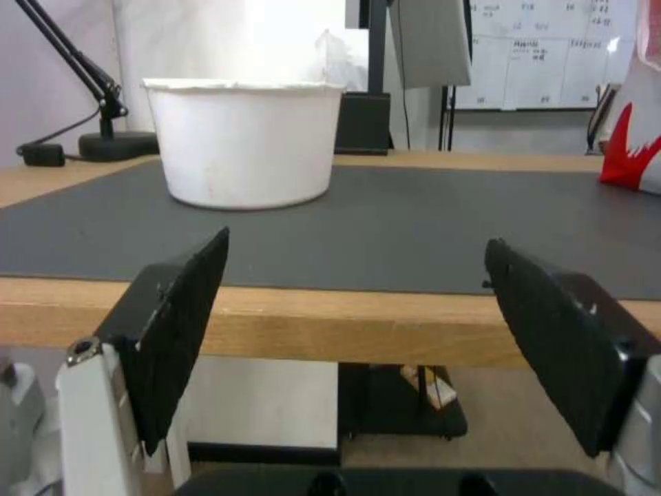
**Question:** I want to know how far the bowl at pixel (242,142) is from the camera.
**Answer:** It's 12.1 inches away.

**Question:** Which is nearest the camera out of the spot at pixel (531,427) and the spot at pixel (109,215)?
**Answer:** The spot at pixel (109,215), by the look of it.

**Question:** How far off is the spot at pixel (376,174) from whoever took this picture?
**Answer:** Depth: 19.9 inches.

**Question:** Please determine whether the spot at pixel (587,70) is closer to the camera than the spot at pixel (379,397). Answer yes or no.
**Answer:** No.

